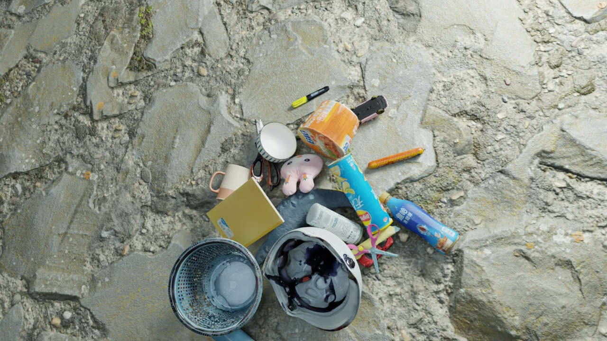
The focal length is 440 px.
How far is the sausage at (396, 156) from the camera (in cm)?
119.0
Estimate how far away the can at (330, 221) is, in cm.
112.4
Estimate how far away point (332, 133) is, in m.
1.141
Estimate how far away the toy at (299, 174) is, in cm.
119.5
